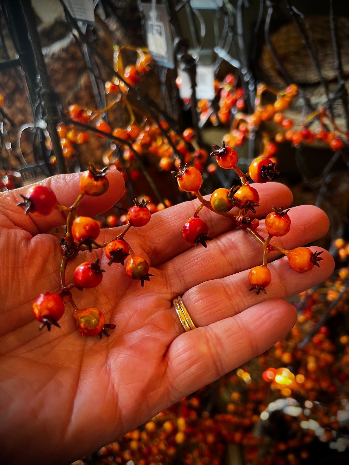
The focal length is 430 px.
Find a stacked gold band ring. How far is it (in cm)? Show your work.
Location: (183, 314)
Endpoints: (176, 297), (190, 330)
Size in pixels = sqrt((190 - 176)^2 + (330 - 297)^2) = 36 px
Actual size: about 1.9 cm
Depth = focal length * actual size / size in pixels = 430 * 1.9 / 36 = 22.7 cm
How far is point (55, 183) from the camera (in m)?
0.223
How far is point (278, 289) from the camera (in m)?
0.229
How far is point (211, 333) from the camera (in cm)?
21.5
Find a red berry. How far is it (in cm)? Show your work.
Location: (39, 201)
Endpoints: (17, 203), (56, 200)
Size in pixels = sqrt((56 - 17)^2 + (203 - 200)^2) = 39 px
Actual size: about 1.8 cm
Depth = focal length * actual size / size in pixels = 430 * 1.8 / 39 = 19.8 cm
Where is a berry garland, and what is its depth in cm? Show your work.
Location: (81, 242)
Endpoints: (81, 333), (91, 163)
Size in pixels = sqrt((91 - 81)^2 + (333 - 163)^2) = 170 px
Actual size: about 8.0 cm
Depth = focal length * actual size / size in pixels = 430 * 8.0 / 170 = 20.2 cm
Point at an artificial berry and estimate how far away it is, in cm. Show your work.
Location: (48, 309)
Endpoints: (48, 330), (50, 292)
Size in pixels = sqrt((50 - 48)^2 + (330 - 292)^2) = 38 px
Actual size: about 1.7 cm
Depth = focal length * actual size / size in pixels = 430 * 1.7 / 38 = 19.2 cm
